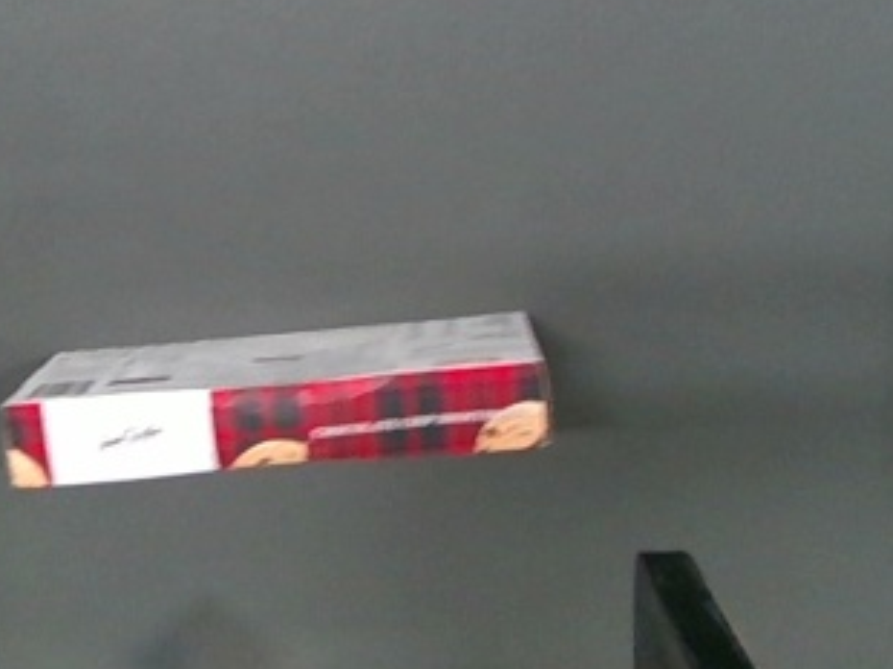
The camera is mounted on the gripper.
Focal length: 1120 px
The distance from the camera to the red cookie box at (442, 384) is 479 millimeters.
